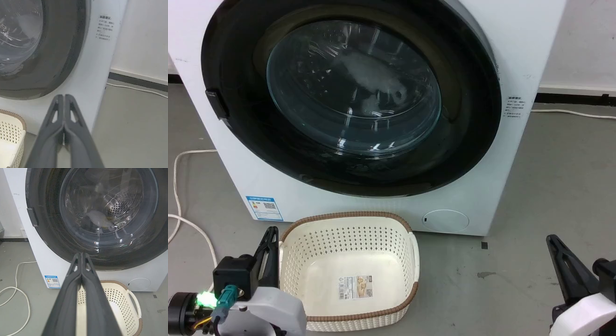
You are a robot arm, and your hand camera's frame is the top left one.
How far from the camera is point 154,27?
2.743ft

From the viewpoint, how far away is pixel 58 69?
1.224ft

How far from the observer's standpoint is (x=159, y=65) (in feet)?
3.04

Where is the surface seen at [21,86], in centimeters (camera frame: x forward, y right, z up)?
(43.9, -16.5, -0.5)

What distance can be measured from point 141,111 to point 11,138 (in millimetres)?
607

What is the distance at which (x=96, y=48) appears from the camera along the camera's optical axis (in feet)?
1.24

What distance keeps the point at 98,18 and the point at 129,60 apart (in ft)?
2.12

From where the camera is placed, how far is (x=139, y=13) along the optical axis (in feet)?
2.69

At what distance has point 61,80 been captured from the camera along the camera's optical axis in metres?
0.39

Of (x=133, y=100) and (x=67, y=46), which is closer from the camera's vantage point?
(x=67, y=46)

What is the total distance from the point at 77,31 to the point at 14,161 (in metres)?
0.37

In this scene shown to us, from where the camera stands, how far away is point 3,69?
444 mm

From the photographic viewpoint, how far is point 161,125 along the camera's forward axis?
0.82 metres

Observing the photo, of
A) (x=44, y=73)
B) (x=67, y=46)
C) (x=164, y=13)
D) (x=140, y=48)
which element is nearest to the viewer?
(x=67, y=46)

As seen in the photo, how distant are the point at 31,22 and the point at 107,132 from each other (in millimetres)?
530

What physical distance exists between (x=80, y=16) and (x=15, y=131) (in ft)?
1.51

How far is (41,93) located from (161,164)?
1.733ft

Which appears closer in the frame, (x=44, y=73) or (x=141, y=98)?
(x=44, y=73)

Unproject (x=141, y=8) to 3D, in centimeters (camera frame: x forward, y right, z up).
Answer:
(80.6, 24.8, 33.1)

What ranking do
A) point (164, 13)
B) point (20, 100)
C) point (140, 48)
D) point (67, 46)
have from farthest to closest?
point (140, 48) > point (164, 13) > point (20, 100) > point (67, 46)

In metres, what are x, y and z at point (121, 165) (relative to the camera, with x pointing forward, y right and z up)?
(0.636, 0.133, -0.295)

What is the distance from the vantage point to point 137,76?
988 millimetres
